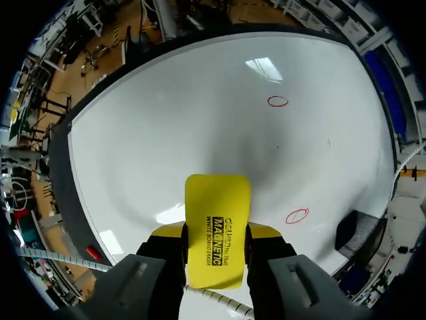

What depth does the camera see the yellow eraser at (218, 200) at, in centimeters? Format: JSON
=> {"estimate_cm": 9.3}
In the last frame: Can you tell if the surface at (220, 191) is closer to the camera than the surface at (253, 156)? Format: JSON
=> {"estimate": true}
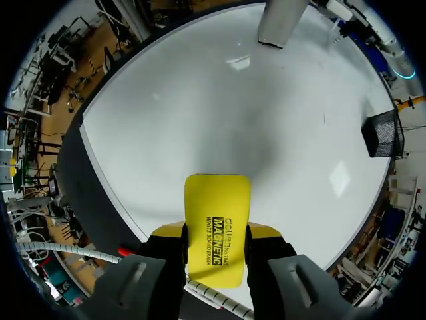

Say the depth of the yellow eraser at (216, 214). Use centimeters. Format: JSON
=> {"estimate_cm": 9.0}
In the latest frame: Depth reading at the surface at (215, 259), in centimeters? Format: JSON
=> {"estimate_cm": 9.3}
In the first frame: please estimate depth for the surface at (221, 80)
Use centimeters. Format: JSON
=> {"estimate_cm": 17.3}
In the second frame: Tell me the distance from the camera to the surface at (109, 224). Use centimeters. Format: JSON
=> {"estimate_cm": 18.0}
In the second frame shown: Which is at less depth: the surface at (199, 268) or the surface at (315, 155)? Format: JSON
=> {"estimate": "surface at (199, 268)"}
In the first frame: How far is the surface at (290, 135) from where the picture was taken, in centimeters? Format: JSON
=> {"estimate_cm": 17.4}
